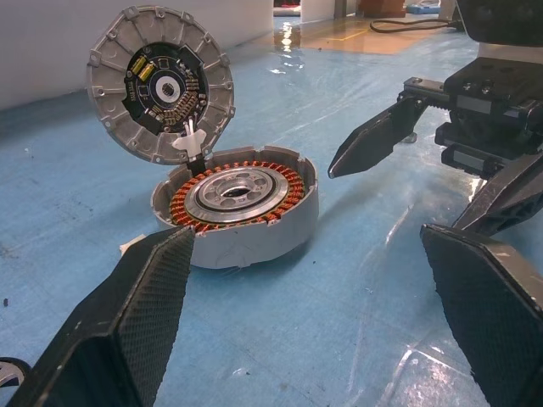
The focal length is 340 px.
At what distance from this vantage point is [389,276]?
0.173 meters

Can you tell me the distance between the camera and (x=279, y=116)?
382 millimetres

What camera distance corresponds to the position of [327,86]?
1.535 ft

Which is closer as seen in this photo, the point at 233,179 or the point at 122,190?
the point at 233,179

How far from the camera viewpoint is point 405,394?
0.408 ft

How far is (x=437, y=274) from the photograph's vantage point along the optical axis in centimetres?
9.4

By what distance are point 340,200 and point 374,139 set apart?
0.172ft

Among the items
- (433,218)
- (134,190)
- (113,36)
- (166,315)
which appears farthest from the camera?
(134,190)

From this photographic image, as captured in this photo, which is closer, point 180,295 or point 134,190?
point 180,295

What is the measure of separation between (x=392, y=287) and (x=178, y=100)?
6.56 inches

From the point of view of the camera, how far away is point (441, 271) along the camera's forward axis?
9.2cm

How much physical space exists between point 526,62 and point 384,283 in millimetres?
137

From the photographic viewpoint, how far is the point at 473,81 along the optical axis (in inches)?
6.86

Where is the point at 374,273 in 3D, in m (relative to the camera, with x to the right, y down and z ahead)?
(0.054, 0.036, 0.175)

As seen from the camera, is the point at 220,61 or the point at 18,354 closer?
the point at 18,354

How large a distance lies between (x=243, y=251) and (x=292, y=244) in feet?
0.086

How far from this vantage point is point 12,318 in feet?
0.550

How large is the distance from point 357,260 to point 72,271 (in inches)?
6.45

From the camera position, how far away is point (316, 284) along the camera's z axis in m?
0.172

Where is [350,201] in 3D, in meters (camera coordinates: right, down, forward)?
(0.055, -0.003, 0.233)

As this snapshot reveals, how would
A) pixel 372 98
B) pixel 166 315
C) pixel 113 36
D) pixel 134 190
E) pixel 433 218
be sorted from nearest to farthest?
pixel 166 315
pixel 113 36
pixel 433 218
pixel 134 190
pixel 372 98

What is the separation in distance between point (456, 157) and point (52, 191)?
11.96 inches

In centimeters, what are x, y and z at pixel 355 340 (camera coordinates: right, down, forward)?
(3.6, 5.9, 14.4)
